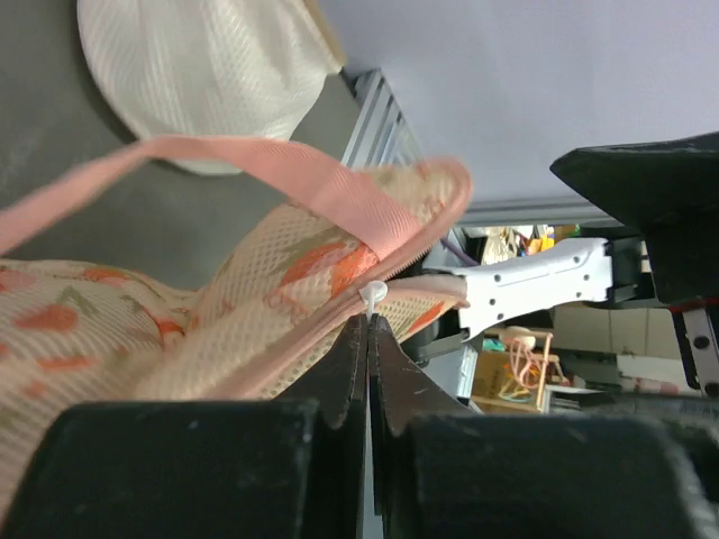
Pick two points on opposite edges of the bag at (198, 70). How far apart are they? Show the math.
Real span ≈ 15.9 cm
Edge pixels: (90, 70), (339, 70)
Span in pixels = 339 - 90 = 249 px
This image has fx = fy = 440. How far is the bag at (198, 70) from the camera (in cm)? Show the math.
Depth = focal length * real span / span in pixels = 440 * 15.9 / 249 = 28.1 cm
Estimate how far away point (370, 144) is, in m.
0.547
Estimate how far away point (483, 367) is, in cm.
298.4
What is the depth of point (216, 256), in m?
0.351
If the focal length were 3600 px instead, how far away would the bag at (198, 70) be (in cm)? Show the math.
Depth = focal length * real span / span in pixels = 3600 * 15.9 / 249 = 229.9 cm
